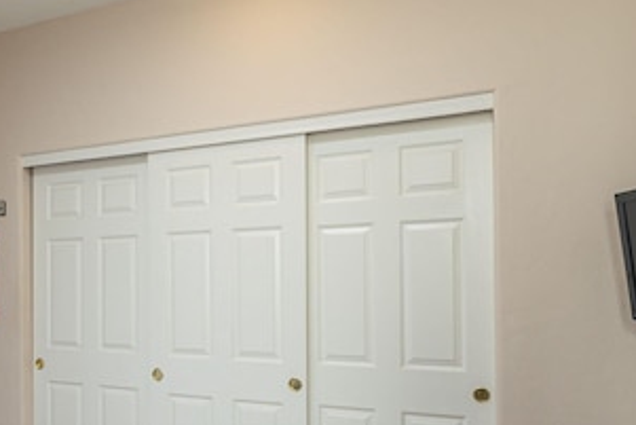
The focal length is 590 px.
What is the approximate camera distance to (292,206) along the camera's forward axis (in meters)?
2.70

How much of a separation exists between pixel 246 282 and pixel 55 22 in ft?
5.83

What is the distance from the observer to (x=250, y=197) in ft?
9.06

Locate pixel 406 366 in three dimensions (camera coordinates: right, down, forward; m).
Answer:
(0.35, 0.65, 2.52)

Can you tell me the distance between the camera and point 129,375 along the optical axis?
2.88 metres

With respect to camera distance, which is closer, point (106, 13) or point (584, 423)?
point (584, 423)

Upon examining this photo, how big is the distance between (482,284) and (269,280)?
2.86 feet

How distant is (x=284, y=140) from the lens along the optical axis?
108 inches

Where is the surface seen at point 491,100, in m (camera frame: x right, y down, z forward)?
(0.63, -0.41, 2.53)

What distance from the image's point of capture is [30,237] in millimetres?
3110

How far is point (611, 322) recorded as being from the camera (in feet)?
7.65

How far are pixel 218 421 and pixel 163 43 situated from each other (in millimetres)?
1851

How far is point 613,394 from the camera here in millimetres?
2295

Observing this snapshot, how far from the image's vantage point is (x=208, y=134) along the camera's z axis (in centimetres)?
282

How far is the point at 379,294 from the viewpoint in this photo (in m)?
2.58

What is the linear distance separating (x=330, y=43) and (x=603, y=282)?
141 centimetres

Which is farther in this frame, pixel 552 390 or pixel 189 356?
pixel 189 356

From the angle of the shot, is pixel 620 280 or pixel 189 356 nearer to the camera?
pixel 620 280

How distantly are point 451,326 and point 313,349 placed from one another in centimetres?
57

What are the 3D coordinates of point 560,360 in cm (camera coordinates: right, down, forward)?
(86, 55, 235)

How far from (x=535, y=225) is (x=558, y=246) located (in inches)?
4.3
